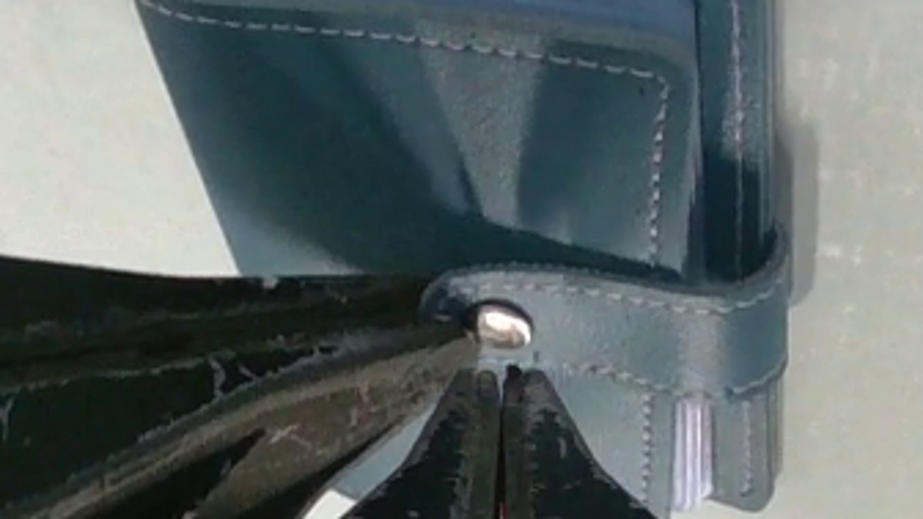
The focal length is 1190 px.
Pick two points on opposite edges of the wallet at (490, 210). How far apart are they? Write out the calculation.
True size ≈ 8.0 cm
Edges: (209, 197), (783, 224)
Size in the image = √((783 − 209)² + (224 − 197)²) = 575 px
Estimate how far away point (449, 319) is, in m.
0.161
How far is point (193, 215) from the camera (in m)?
0.200
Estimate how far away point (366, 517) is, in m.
0.096
